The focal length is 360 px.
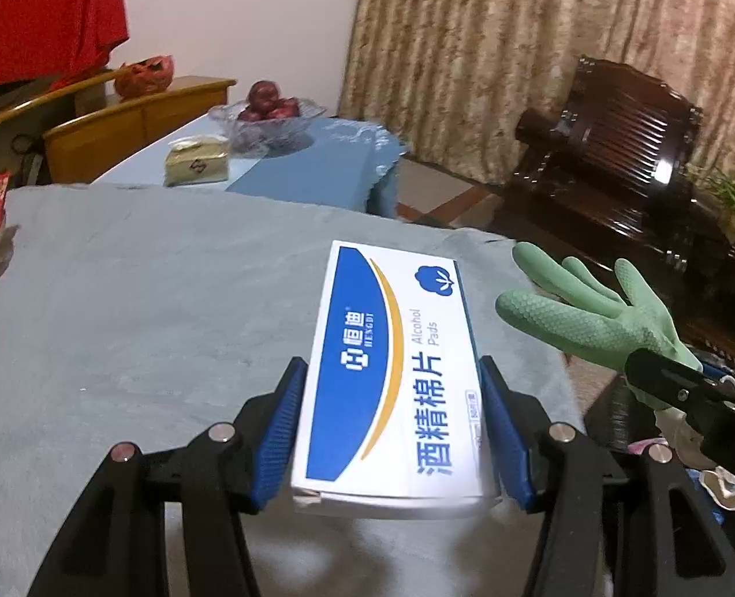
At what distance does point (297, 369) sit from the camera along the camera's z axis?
103 millimetres

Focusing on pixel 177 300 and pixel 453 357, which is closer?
pixel 453 357

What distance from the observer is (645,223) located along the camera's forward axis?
1.129 m

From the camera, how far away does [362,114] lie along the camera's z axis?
228.4cm

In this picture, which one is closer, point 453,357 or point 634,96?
point 453,357

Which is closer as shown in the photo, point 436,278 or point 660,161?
point 436,278

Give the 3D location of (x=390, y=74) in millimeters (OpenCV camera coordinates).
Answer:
(127, -1485, 2020)

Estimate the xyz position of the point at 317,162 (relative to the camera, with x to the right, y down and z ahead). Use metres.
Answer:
(-0.104, -0.273, 0.677)

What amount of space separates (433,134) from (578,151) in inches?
38.80

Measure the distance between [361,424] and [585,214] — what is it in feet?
4.141

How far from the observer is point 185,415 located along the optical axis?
0.814 ft

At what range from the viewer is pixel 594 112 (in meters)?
1.278

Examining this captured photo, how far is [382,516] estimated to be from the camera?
3.24 inches

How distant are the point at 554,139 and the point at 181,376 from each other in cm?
130.0

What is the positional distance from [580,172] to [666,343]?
1.679 meters

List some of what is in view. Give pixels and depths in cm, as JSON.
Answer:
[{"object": "glove", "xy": [586, 310], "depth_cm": 15.3}, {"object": "grey-covered table", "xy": [130, 304], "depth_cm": 32.6}]

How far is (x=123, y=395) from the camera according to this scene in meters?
0.248

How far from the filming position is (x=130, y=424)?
0.230 metres
